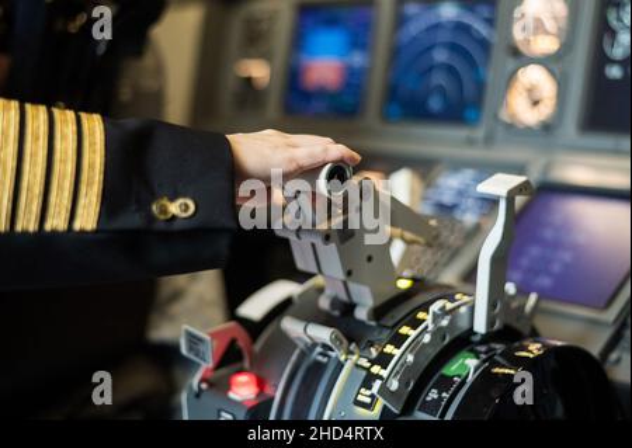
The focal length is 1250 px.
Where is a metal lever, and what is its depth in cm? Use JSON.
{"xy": [497, 250], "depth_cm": 117.6}
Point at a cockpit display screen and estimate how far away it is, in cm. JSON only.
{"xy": [330, 61], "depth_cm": 206.5}
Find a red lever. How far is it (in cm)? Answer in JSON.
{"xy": [225, 343], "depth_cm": 125.2}
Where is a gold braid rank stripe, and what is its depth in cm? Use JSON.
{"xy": [33, 169], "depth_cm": 101.7}
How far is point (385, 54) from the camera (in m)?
1.988
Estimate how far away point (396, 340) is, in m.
1.160
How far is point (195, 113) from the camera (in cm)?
223.2
